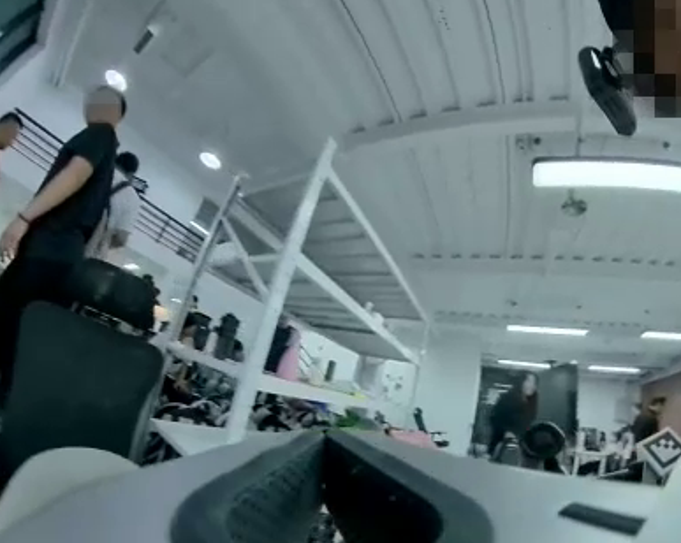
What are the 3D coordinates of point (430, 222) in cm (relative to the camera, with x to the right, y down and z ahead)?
(96.1, -53.7, 278.1)

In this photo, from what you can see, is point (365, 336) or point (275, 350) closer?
point (275, 350)

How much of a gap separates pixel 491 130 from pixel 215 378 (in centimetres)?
277.2

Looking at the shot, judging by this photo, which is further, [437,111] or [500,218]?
[500,218]

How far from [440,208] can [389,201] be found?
1.671ft

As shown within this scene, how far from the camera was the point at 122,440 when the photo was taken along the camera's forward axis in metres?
0.593

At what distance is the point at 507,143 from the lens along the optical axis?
1.707 m

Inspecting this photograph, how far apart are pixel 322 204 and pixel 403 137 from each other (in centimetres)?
92.2

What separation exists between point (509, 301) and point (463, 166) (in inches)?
107.37

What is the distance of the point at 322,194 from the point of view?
1.190m

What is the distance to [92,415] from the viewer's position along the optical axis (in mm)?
554

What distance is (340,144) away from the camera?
2016 millimetres

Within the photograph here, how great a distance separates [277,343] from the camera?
40.13 inches

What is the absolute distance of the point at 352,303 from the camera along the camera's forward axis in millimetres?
1167

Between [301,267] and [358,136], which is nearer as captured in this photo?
[301,267]

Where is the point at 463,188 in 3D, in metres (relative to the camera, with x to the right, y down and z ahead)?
(1.094, -0.748, 2.235)

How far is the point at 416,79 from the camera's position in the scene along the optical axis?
59.42 inches

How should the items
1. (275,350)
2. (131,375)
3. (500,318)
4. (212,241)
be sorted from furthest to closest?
(500,318)
(212,241)
(275,350)
(131,375)

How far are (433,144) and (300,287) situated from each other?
5.200ft

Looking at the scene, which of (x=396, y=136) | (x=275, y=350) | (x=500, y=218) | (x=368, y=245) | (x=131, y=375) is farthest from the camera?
(x=500, y=218)

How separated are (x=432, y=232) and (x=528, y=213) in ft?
3.365

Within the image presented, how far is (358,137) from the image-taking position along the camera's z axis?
76.79 inches

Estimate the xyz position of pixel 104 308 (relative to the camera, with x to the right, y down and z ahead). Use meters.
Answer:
(-0.797, 0.107, 0.694)
